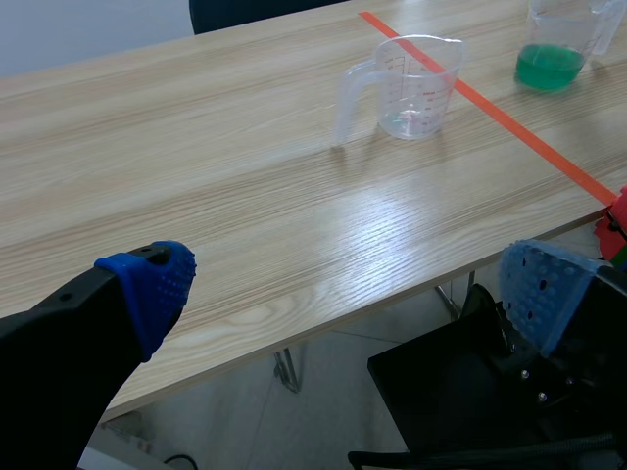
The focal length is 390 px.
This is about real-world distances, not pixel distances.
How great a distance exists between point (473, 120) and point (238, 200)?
0.29 meters

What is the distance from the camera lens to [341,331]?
3.593ft

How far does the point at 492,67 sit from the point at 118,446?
715 mm

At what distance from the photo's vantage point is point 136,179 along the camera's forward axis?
42.5 cm

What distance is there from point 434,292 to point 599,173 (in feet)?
2.67

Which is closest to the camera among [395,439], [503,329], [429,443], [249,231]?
[249,231]

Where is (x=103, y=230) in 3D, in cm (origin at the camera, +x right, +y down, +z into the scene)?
(-21.1, -1.2, 37.9)

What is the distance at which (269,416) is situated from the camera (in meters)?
0.96

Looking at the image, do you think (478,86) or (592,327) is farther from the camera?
(478,86)

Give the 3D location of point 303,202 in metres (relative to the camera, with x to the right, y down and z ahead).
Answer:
(-0.014, -0.041, 0.390)

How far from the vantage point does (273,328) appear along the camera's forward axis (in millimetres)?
305

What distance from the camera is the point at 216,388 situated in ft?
3.32

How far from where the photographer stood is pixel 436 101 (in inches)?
15.71

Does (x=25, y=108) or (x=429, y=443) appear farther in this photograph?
(x=25, y=108)

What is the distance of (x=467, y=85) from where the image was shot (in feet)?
1.67

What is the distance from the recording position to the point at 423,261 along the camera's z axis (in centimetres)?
33.7

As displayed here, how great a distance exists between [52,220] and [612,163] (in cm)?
58.7

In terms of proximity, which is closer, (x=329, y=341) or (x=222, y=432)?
(x=222, y=432)

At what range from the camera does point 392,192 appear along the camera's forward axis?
15.44 inches

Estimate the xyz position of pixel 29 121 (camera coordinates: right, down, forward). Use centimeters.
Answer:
(-38.5, -16.3, 51.2)

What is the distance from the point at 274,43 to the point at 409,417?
0.59 metres

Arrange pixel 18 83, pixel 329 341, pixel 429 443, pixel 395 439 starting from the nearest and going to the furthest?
pixel 429 443
pixel 18 83
pixel 395 439
pixel 329 341

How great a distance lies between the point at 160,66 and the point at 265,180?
1.092 feet
